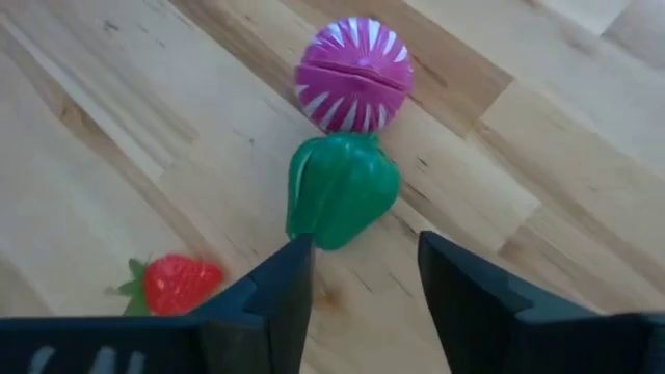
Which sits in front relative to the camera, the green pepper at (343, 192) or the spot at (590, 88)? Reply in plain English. The green pepper at (343, 192), I think.
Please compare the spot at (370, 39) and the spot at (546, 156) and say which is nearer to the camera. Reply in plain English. The spot at (370, 39) is closer.
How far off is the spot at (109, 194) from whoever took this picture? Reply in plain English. It's 7.9 inches away.
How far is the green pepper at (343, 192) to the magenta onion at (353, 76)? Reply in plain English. I get 1.9 inches.
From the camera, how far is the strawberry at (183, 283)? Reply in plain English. I'd say 6.4 inches.
